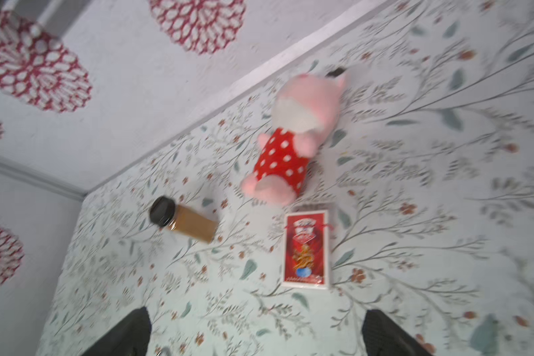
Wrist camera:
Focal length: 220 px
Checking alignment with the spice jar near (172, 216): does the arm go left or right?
left
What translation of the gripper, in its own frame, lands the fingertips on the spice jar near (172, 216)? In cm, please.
12.0 left; 8.2 down; 21.3 forward
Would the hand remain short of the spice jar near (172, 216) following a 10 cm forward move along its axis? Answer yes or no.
Yes
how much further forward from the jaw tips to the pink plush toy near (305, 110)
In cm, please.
23.5
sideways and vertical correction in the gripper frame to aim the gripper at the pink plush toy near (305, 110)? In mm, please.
63 right; 49 up
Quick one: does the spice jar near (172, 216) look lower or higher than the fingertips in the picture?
Higher
